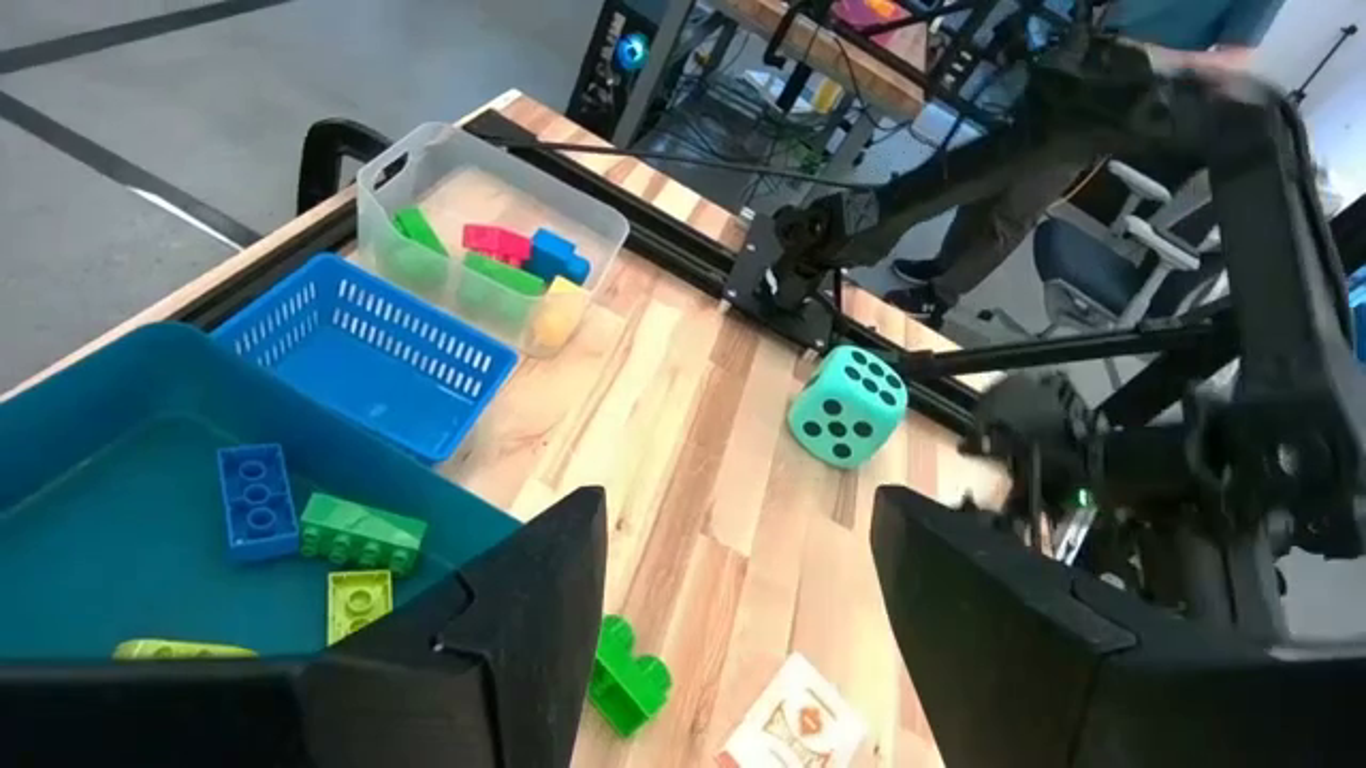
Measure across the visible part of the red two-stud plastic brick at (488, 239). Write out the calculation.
Actual span: about 5.6 cm
Edges: (463, 230), (529, 255)
Span in the image = sqrt((529 - 463)^2 + (255 - 230)^2) = 71 px
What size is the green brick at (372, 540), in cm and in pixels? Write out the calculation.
Actual span: about 6.3 cm
Edges: (300, 521), (417, 553)
Span in the image = sqrt((417 - 300)^2 + (553 - 521)^2) = 121 px
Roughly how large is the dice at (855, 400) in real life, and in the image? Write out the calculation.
Actual span: about 10.4 cm
Edges: (814, 455), (883, 363)
Span in the image = sqrt((883 - 814)^2 + (455 - 363)^2) = 115 px
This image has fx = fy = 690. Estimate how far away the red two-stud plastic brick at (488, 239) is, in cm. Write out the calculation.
Depth = focal length * actual span / span in the image = 690 * 5.6 / 71 = 54.4 cm
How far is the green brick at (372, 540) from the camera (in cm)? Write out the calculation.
Depth = focal length * actual span / span in the image = 690 * 6.3 / 121 = 35.9 cm
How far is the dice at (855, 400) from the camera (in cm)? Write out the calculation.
Depth = focal length * actual span / span in the image = 690 * 10.4 / 115 = 62.4 cm
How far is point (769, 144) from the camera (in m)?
2.650
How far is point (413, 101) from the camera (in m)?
2.248
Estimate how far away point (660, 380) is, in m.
0.618
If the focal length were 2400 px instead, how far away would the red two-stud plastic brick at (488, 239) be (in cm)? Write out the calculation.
Depth = focal length * actual span / span in the image = 2400 * 5.6 / 71 = 189.3 cm
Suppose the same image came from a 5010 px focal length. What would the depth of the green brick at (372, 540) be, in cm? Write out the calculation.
Depth = focal length * actual span / span in the image = 5010 * 6.3 / 121 = 260.9 cm
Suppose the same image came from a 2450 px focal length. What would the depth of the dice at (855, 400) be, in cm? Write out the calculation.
Depth = focal length * actual span / span in the image = 2450 * 10.4 / 115 = 221.6 cm
